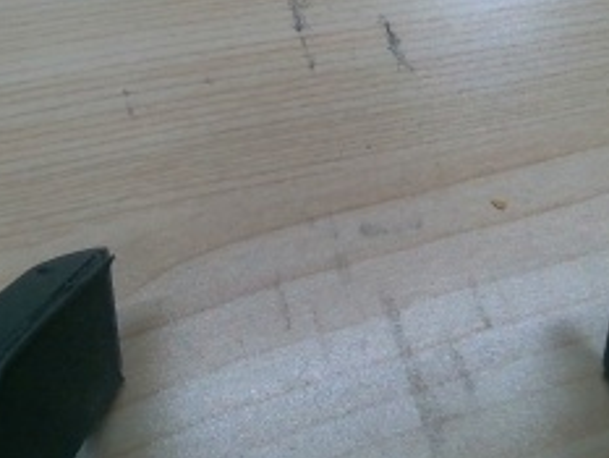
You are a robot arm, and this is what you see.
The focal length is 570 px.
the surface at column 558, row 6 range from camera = 14 centimetres
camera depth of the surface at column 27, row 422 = 6 centimetres
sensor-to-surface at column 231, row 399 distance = 10 centimetres
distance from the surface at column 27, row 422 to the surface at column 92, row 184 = 7 centimetres
